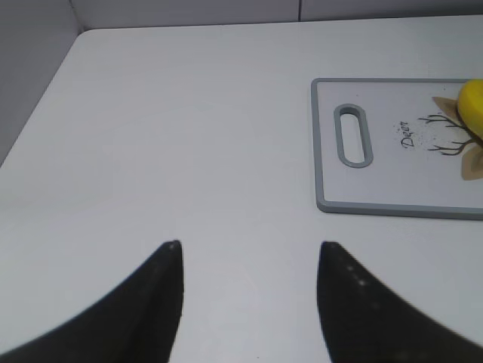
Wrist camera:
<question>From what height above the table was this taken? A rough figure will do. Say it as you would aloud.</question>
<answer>three hundred forty-six millimetres</answer>
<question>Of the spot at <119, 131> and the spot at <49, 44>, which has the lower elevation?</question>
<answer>the spot at <119, 131></answer>
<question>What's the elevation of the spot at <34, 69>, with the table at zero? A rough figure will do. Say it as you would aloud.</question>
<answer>thirty-five millimetres</answer>
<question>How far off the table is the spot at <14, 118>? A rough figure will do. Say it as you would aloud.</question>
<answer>eighteen millimetres</answer>
